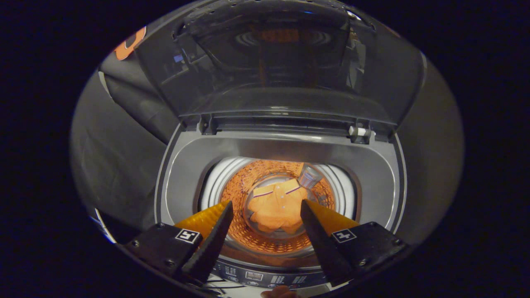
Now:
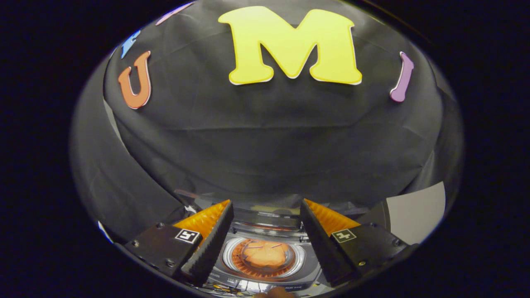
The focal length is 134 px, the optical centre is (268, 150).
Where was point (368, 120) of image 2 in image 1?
out of view
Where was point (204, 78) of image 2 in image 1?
out of view
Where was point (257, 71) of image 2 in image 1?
out of view
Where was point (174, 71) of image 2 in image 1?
out of view
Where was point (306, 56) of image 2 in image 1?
out of view
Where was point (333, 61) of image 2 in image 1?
out of view
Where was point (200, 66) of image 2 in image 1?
out of view
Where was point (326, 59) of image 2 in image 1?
out of view
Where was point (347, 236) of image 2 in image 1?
on the gripper
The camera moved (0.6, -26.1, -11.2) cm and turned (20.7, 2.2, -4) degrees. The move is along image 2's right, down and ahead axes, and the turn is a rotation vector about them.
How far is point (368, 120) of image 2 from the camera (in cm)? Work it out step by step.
In image 1: out of view, so can't triangulate
Depth ≈ 36.1 cm
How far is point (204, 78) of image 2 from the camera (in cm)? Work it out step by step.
In image 1: out of view, so can't triangulate
Depth ≈ 29.8 cm
